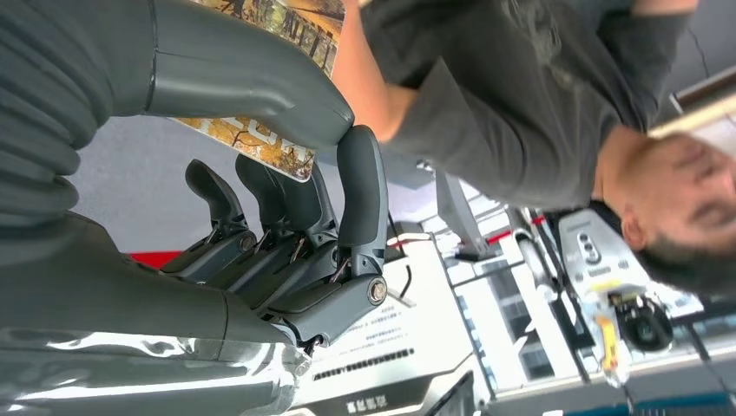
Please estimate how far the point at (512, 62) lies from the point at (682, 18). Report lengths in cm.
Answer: About 35.8 centimetres.
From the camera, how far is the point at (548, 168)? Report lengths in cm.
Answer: Around 57.6 centimetres.
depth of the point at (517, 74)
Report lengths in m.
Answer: Roughly 0.574 metres from the viewpoint.
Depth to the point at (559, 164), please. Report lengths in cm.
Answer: 57.9 centimetres.
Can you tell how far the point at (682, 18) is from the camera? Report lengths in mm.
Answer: Approximately 654 millimetres.
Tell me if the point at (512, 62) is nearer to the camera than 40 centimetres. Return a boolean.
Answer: False
